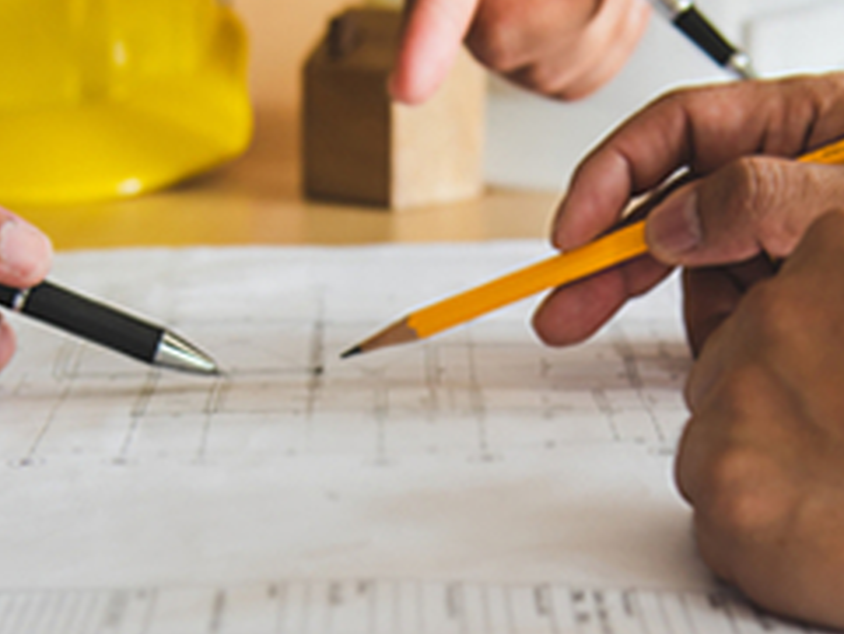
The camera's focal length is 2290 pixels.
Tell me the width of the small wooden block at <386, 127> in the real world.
Around 60mm
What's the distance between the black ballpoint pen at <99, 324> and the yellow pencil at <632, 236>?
Around 122mm
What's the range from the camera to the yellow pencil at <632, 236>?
Around 520mm
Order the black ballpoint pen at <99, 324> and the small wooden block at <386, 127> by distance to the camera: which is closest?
The black ballpoint pen
